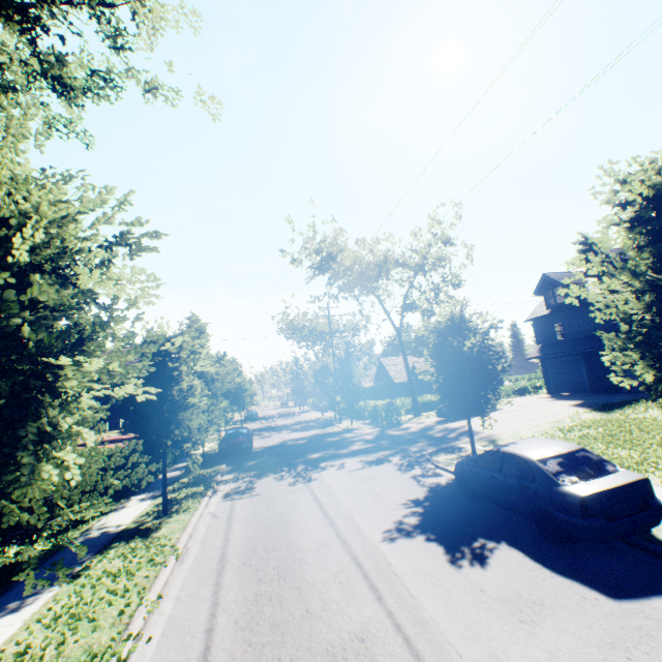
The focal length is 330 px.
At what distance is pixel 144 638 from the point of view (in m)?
5.16

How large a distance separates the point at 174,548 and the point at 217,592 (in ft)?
8.24

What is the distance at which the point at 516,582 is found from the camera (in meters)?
5.50

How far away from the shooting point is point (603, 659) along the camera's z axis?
392 cm

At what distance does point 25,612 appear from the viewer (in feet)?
19.7

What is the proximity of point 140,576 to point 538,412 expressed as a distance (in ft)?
72.4

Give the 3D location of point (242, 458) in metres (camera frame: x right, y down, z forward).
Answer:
(-5.29, 7.64, 19.80)

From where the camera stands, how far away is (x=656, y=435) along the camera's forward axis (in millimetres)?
12781

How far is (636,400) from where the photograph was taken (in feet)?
59.1

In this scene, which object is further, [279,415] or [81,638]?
[279,415]

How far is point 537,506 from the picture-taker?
689 cm

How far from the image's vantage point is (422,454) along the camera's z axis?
1554 cm

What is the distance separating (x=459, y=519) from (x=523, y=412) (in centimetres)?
1666

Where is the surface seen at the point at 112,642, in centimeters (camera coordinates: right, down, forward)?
(-326, 464, 493)

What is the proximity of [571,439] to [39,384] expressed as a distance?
1760cm

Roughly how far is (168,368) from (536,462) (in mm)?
10555

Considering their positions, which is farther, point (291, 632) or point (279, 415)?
point (279, 415)

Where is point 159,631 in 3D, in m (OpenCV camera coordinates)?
(-2.74, 4.80, 5.29)

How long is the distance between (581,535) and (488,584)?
2052 millimetres

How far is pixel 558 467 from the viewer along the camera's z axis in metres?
6.87

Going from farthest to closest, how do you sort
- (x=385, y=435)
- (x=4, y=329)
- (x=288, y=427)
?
1. (x=288, y=427)
2. (x=385, y=435)
3. (x=4, y=329)

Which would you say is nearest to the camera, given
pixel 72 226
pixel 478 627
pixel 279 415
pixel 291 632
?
pixel 72 226

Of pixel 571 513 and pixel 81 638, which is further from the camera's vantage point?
pixel 571 513
